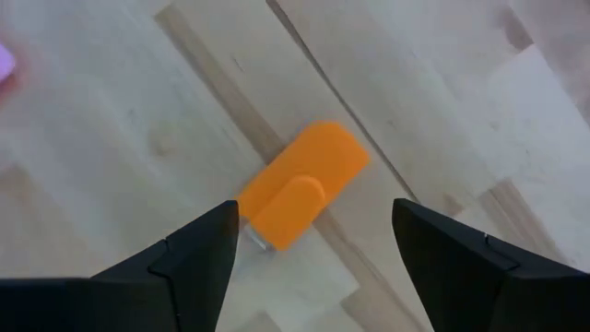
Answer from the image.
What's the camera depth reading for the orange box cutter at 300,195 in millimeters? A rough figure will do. The depth is 133 mm.
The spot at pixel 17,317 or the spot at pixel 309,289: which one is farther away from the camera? My answer is the spot at pixel 309,289.
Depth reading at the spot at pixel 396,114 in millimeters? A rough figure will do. It's roughly 137 mm from the lens.
